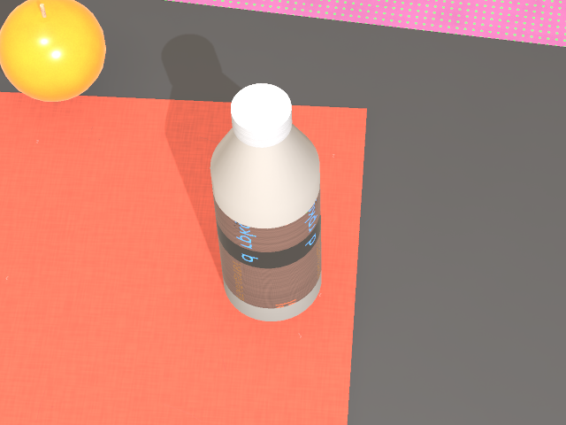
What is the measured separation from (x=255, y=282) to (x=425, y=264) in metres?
0.112

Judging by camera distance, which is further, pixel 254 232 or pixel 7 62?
pixel 7 62

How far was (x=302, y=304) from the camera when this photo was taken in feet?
2.929

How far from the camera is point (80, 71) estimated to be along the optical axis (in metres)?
0.954

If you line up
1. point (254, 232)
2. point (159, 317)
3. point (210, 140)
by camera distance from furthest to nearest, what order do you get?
point (210, 140) > point (159, 317) > point (254, 232)

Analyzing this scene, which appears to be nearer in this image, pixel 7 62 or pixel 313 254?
pixel 313 254

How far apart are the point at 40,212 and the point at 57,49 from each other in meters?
0.098

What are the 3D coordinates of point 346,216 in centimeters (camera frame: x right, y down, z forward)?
(3.7, 0.2, 93.6)

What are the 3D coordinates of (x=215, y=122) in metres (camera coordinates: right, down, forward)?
(-0.042, -0.055, 0.977)

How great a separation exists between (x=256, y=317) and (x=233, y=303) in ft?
0.052

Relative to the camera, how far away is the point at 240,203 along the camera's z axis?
0.804m

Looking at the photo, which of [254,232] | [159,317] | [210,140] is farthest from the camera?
[210,140]

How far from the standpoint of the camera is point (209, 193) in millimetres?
948

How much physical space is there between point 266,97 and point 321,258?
5.72 inches

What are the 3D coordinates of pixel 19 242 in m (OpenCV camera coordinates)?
(-0.155, 0.017, 0.932)

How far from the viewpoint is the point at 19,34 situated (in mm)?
947

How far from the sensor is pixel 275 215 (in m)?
0.807

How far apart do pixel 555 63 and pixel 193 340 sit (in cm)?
29.7

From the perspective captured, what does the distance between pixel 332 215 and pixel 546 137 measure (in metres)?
0.143

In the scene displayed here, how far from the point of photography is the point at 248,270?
0.856 m

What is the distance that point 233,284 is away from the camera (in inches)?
34.67

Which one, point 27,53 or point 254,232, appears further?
point 27,53

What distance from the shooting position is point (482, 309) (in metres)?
0.900
